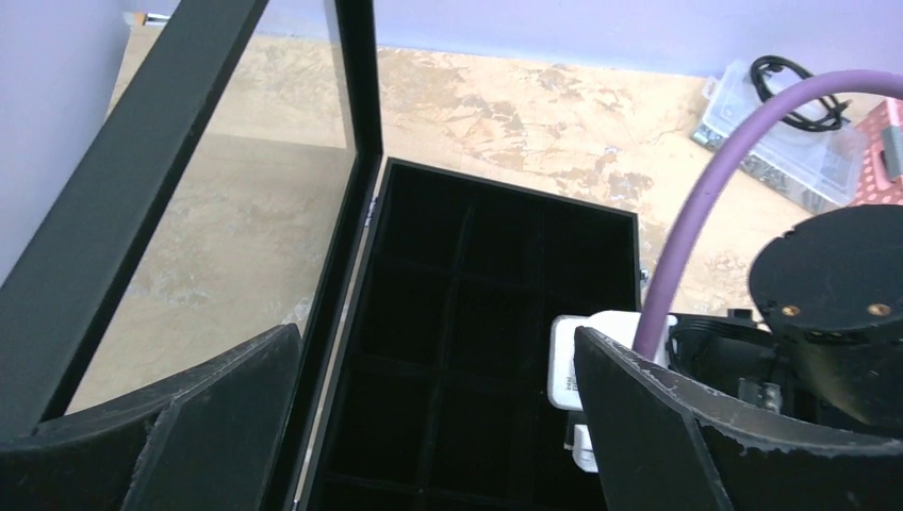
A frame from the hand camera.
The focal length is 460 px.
**Are the gripper fingertips closer than 6.5 centimetres to the lid at <70, 279>? (yes/no)**
no

